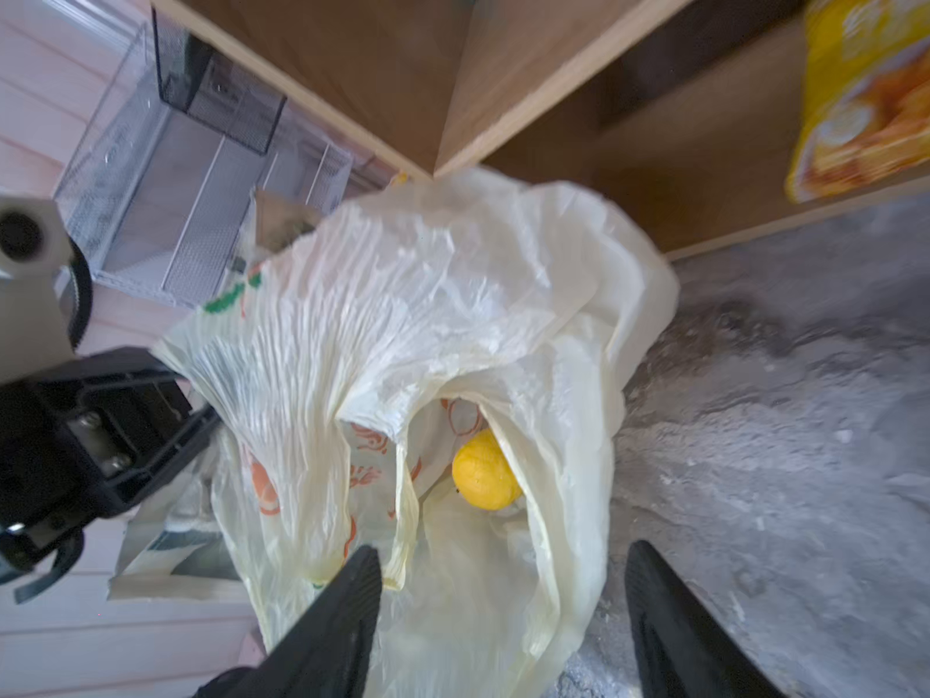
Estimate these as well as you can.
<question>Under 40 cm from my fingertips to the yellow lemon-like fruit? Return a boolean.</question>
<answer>true</answer>
